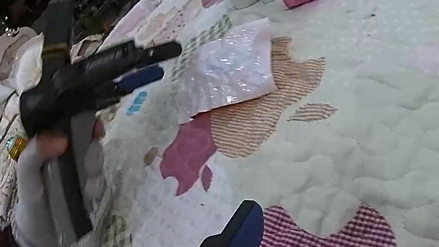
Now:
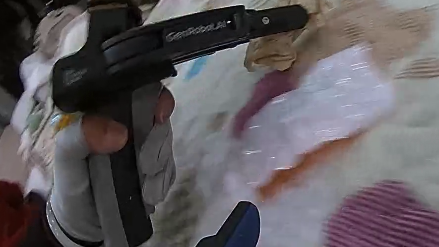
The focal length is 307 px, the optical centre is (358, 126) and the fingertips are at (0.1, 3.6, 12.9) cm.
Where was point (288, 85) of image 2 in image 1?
[206, 126]
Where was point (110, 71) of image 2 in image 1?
[57, 94]
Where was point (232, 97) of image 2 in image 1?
[163, 134]
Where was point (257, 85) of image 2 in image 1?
[182, 125]
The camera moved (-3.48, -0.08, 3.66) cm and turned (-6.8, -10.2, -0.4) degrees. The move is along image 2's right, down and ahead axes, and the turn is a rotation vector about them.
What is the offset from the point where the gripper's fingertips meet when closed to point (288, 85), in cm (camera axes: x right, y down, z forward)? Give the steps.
In image 1: (206, 126)
Lens distortion: too large to triangulate
Estimated depth ≈ 22.6 cm
Right of the camera ≈ -5.3 cm
Down from the camera ≈ -3.1 cm
From the fingertips = (right, down, depth) - fingertips = (-5.3, -3.1, 22.6) - (0.1, 3.6, 12.9) = (-5.4, -6.7, 9.7) cm
Would closing now pinch that exact spot? no
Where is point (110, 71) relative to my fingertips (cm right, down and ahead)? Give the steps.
In image 1: (57, 94)
Lens distortion: too large to triangulate
Estimated depth ≈ 10.9 cm
Right of the camera ≈ -11.8 cm
Down from the camera ≈ -2.6 cm
From the fingertips = (right, down, depth) - fingertips = (-11.8, -2.6, 10.9) - (0.1, 3.6, 12.9) = (-11.9, -6.2, -2.0) cm
Would closing now pinch that exact spot? no
